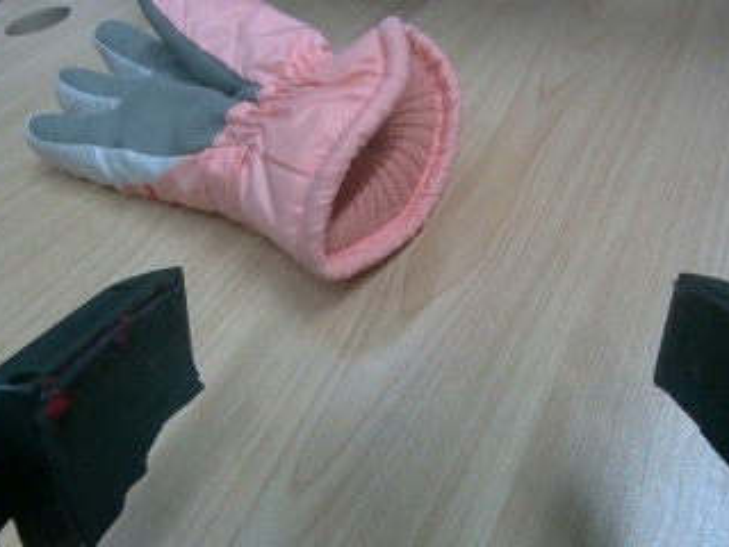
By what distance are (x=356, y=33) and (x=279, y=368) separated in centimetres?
21.6

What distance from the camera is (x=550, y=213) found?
17.0 centimetres

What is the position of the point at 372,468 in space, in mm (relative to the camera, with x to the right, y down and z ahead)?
(2, 49, 123)

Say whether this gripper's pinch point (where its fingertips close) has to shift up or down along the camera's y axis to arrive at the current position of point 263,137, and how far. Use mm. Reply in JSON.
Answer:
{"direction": "up", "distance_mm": 49}

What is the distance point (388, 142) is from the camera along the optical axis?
0.171 metres

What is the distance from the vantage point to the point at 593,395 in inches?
4.97

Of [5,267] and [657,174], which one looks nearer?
[657,174]

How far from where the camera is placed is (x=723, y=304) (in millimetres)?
74

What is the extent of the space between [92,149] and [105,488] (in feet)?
0.568

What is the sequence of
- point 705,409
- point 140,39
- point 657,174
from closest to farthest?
point 705,409
point 657,174
point 140,39

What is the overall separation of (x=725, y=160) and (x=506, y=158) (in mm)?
77

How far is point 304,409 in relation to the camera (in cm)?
13.6

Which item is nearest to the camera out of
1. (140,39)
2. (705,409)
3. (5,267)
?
(705,409)

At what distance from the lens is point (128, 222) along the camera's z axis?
20.3 centimetres

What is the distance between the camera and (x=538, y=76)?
22.7cm

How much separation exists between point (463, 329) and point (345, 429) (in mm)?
45

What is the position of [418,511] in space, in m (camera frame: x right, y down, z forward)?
(0.013, 0.056, 0.115)

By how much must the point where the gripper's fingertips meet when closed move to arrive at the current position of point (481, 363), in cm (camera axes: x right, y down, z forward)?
(1.9, 1.9, 2.5)

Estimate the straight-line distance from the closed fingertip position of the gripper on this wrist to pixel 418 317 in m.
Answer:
0.039

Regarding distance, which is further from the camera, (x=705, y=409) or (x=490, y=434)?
(x=490, y=434)

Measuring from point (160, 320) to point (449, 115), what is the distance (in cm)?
13.2

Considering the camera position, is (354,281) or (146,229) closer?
(354,281)

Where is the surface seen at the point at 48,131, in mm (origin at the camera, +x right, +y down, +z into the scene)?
(-137, -62, 216)

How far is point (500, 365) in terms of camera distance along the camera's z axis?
136 millimetres

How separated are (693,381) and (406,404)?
0.229 ft

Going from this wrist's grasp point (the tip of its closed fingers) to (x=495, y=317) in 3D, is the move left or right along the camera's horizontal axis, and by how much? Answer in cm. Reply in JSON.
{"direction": "right", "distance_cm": 2.6}

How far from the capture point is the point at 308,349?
5.86 inches
